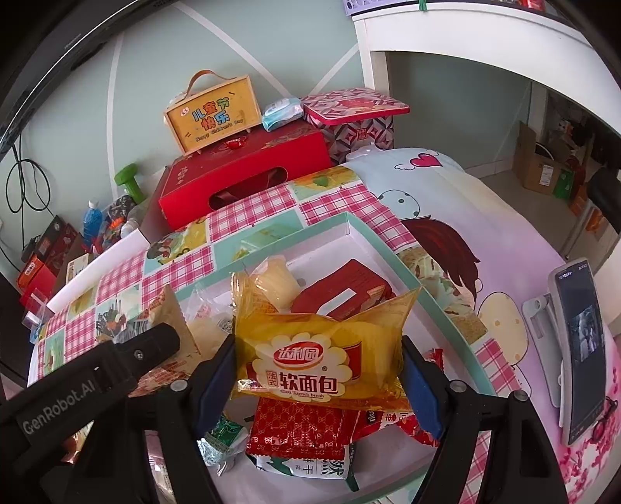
<question>In this picture, how far from the camera is the red gift box at [245, 175]?</question>
<answer>Around 39.2 centimeters.</answer>
<question>How far away does the teal-rimmed white box at [370, 235] sit from the point where this was shot?</question>
<answer>Estimated at 22.3 centimeters.</answer>
<question>What depth does the camera see the point at [333, 349] at?</question>
<answer>I'd say 9.4 centimeters.</answer>
<question>Please tell me the depth of the point at [147, 218] as seen from the camera.</question>
<answer>36.3 centimeters or so.</answer>
<question>What depth would a depth sensor at the camera report for the yellow soft-bread packet at [322, 349]?</question>
<answer>9.4 centimeters.</answer>
<question>Measure the teal-rimmed white box at [370, 235] to the red gift box at [245, 175], straight line.</question>
<answer>Roughly 28.4 centimeters.</answer>
